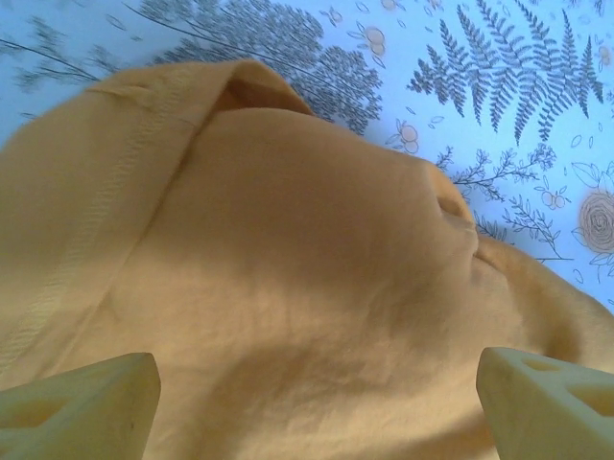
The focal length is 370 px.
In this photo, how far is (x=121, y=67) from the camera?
17.4 cm

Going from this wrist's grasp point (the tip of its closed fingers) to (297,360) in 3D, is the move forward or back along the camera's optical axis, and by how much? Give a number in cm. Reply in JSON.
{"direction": "forward", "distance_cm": 4.0}

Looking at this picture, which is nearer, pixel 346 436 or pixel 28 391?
pixel 28 391

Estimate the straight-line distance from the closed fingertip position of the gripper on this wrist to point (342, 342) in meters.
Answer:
0.04

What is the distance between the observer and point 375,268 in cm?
13.1

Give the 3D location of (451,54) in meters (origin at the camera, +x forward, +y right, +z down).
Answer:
(0.228, 0.087, -0.109)

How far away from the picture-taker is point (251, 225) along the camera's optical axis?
0.13 m

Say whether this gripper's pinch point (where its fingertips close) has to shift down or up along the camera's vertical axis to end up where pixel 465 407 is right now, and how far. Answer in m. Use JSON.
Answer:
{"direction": "down", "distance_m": 0.028}

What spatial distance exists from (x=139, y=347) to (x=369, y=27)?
7.97 inches

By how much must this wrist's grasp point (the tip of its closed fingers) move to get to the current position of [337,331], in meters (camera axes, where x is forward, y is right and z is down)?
(0.038, 0.008, 0.001)

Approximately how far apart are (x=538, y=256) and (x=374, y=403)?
16.5 cm

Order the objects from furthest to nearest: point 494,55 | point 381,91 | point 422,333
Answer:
point 494,55
point 381,91
point 422,333

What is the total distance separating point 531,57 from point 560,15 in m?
0.04

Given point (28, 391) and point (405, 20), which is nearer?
point (28, 391)

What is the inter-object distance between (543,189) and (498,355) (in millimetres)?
196

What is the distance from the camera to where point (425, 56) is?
0.22 m

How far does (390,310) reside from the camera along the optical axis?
0.13 meters

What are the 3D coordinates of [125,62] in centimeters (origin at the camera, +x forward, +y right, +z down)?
(17.5, -8.7, -7.9)

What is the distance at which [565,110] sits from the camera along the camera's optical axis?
25.1 cm

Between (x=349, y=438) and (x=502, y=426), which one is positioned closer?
(x=502, y=426)

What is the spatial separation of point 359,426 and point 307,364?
0.03m

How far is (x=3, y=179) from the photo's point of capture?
5.25 inches

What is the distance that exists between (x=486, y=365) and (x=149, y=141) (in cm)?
13.1

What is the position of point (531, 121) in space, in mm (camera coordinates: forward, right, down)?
(241, 145, -71)

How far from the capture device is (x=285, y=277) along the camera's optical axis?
0.433 feet

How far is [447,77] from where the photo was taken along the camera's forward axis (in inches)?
8.88

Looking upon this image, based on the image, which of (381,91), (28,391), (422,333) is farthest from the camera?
(381,91)
